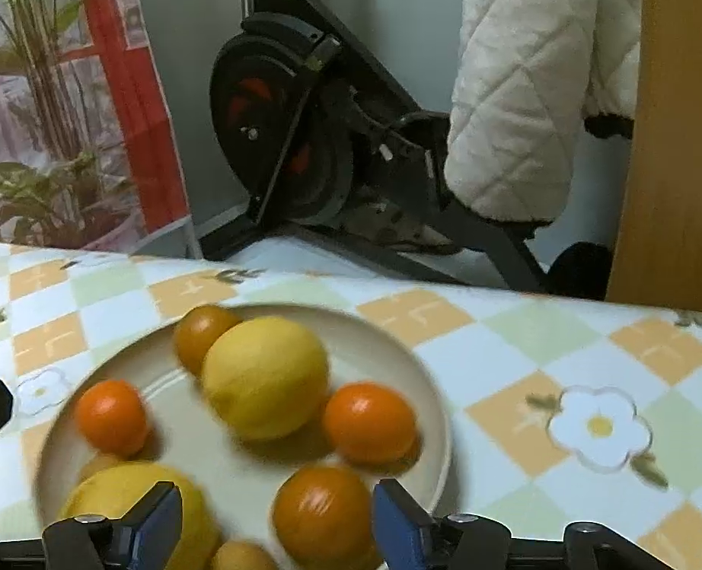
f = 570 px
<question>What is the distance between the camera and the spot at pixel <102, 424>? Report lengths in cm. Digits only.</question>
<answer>24.7</answer>
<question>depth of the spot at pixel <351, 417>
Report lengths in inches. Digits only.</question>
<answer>9.5</answer>
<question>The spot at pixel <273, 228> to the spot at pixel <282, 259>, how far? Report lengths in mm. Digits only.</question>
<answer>131</answer>
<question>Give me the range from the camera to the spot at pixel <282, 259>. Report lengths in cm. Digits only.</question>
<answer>136.1</answer>
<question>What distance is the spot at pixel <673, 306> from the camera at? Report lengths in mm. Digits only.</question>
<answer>469</answer>
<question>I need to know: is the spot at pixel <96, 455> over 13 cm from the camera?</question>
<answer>Yes.</answer>
